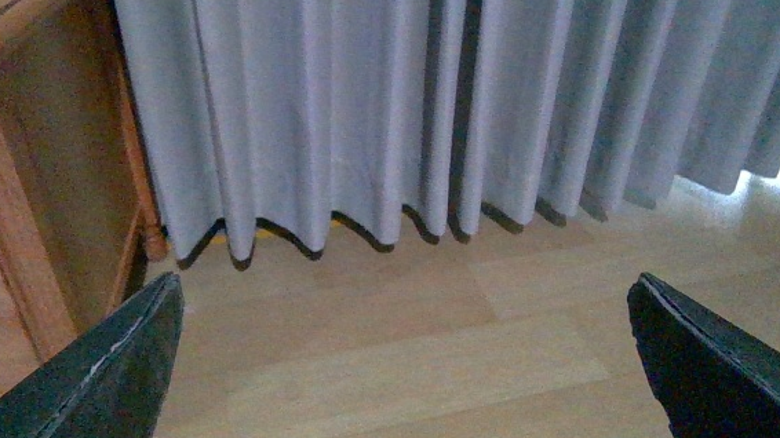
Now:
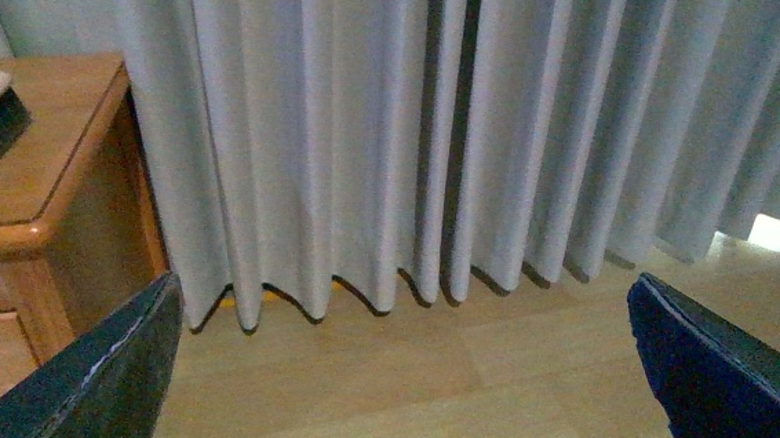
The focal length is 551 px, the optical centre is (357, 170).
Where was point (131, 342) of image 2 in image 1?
on the gripper
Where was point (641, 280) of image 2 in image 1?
on the gripper
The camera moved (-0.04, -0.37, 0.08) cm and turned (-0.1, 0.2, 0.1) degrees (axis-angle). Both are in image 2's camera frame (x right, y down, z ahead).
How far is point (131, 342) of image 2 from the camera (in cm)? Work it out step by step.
In image 1: it moves with the camera, so can't triangulate
Estimated depth ≈ 8.1 cm
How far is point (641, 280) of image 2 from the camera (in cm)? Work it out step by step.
In image 1: it moves with the camera, so can't triangulate
Estimated depth ≈ 9.9 cm
